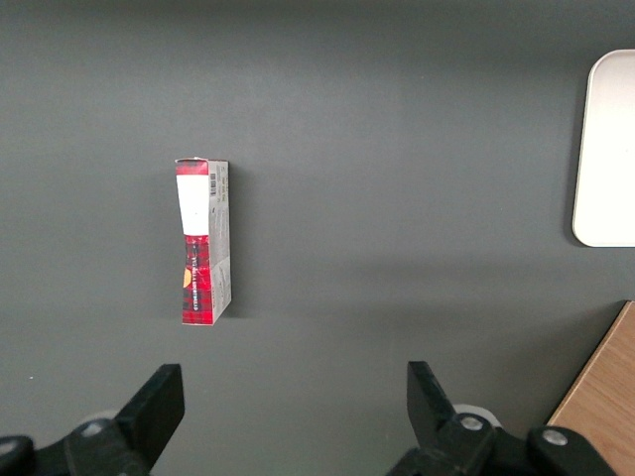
Which is further off, pixel (x=448, y=450) or pixel (x=279, y=144)? Return JSON.
Answer: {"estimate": "pixel (x=279, y=144)"}
How far is pixel (x=199, y=89) located from pixel (x=404, y=74)? Report lengths in cm. Roughly is fine. Return JSON.
Answer: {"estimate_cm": 27}
Which sits closer to the camera, pixel (x=59, y=408) or pixel (x=199, y=89), in this frame? Return JSON.
Answer: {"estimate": "pixel (x=199, y=89)"}
does pixel (x=297, y=379) sit further than 100 centimeters away from the lens
Return JSON.
Answer: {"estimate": false}
How far does the camera sit from pixel (x=371, y=283)? Report lengths in cm. Roughly is fine. Return JSON.
Answer: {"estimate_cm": 57}
